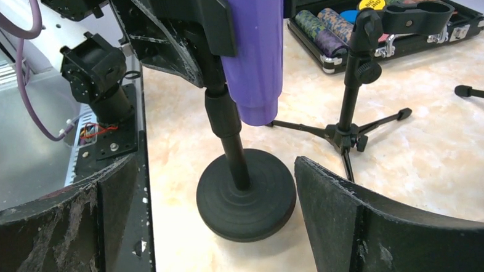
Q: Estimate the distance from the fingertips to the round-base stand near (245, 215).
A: approx. 13.4 cm
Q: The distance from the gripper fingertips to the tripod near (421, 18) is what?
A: approx. 22.0 cm
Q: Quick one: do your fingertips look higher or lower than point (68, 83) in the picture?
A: lower
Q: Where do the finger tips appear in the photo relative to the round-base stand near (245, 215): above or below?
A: above
